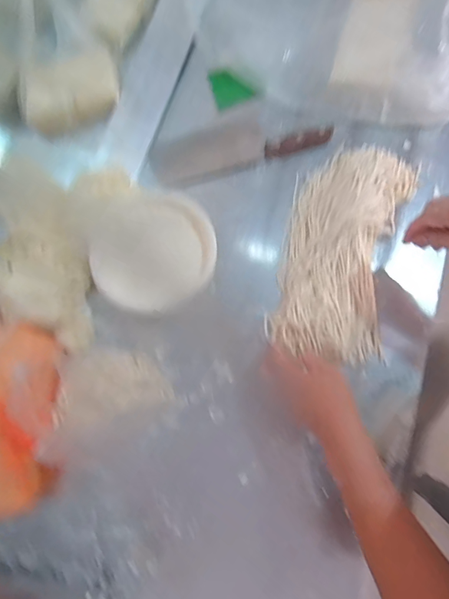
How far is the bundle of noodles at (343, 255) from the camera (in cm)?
63.4
